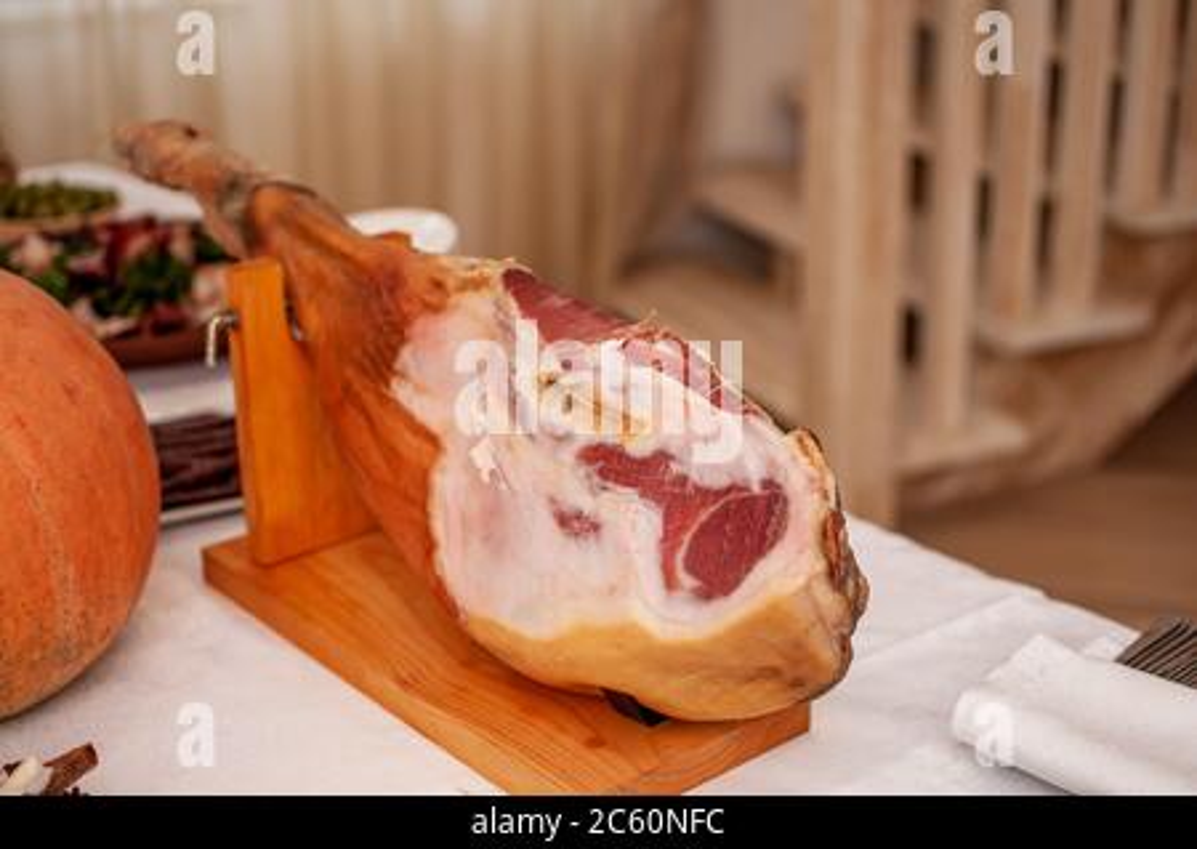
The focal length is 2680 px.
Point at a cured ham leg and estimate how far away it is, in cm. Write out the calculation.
Location: (554, 459)
Edge pixels: (129, 129), (836, 677)
Apparent size = sqrt((836 - 129)**2 + (677 - 129)**2) = 895 px
Physical size ~ 50.1 cm
Distance from the camera = focal length * physical size / apparent size = 2680 * 50.1 / 895 = 150.0 cm
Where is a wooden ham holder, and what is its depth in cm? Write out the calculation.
Location: (395, 608)
Edge pixels: (230, 347), (682, 789)
Apparent size = sqrt((682 - 230)**2 + (789 - 347)**2) = 632 px
Physical size ~ 39.9 cm
Distance from the camera = focal length * physical size / apparent size = 2680 * 39.9 / 632 = 169.2 cm
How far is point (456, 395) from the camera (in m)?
1.56
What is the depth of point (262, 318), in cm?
172.1
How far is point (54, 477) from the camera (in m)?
1.58
